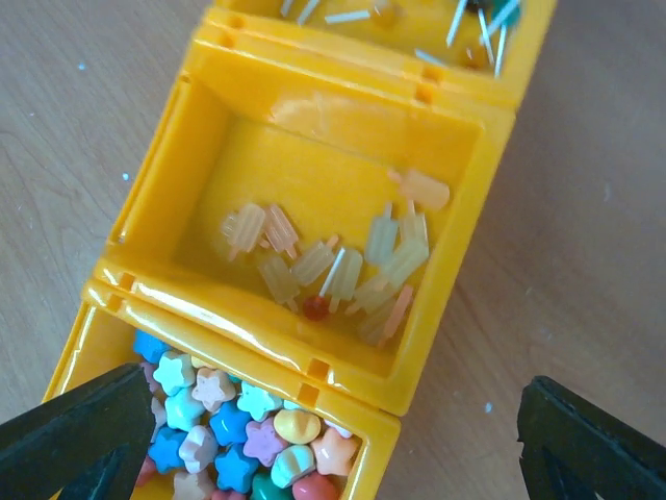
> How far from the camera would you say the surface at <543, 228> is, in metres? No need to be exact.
I'd estimate 0.22 metres.
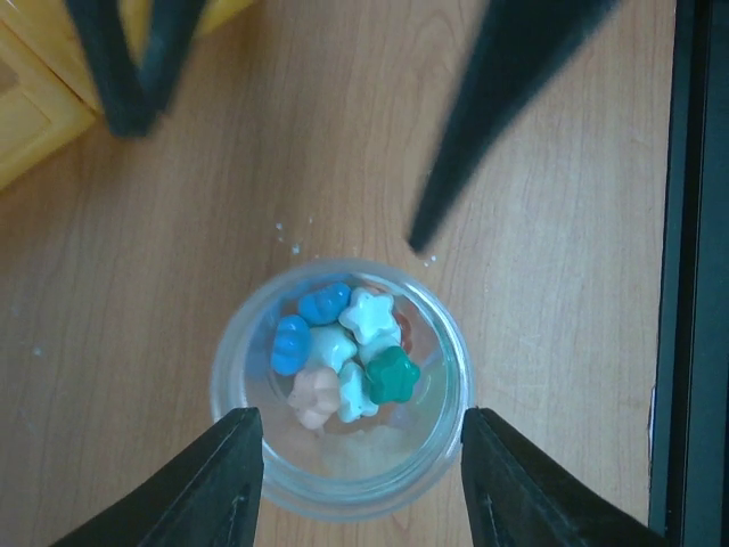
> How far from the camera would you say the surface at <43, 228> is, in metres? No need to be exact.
I'd estimate 0.23 metres.
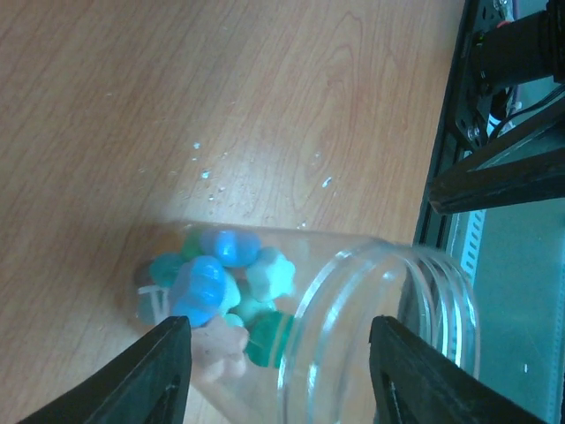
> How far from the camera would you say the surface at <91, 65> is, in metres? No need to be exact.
I'd estimate 0.15 metres.
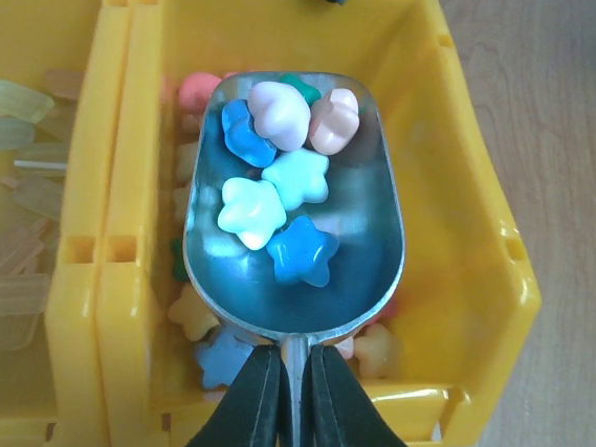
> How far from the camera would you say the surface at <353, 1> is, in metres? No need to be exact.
I'd estimate 0.17 metres.
